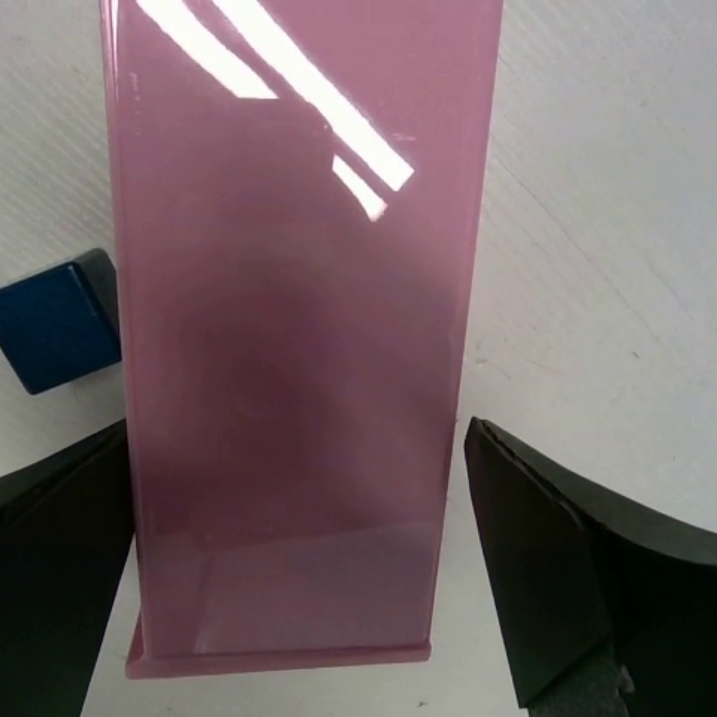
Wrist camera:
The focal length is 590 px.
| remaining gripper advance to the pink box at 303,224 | 1.0 centimeters |
